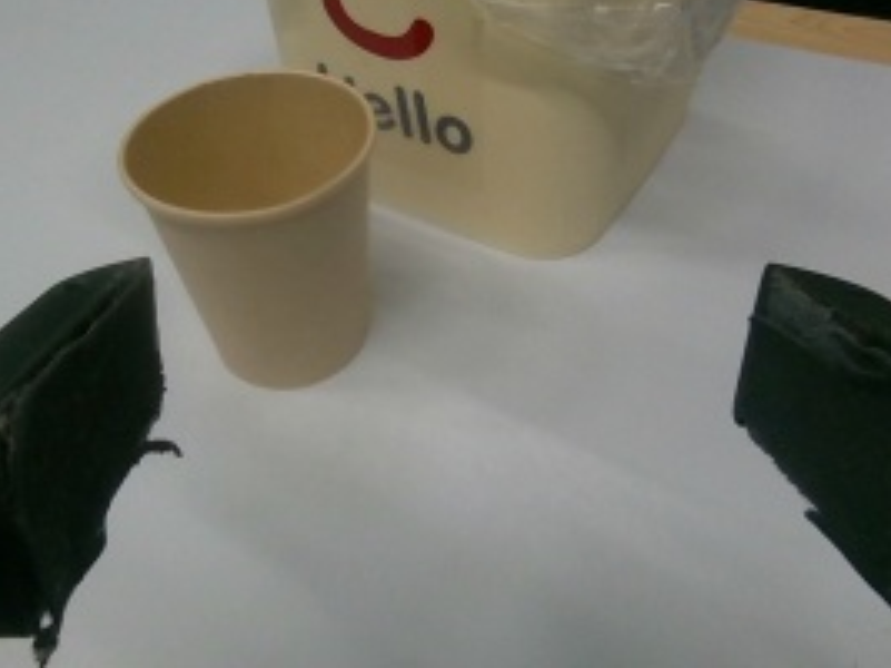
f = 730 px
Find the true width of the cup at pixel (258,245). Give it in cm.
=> The cup at pixel (258,245): about 5.8 cm.
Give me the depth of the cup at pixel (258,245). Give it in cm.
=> The cup at pixel (258,245) sits about 18.4 cm away.
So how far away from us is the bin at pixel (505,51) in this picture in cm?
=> The depth is 22.0 cm.
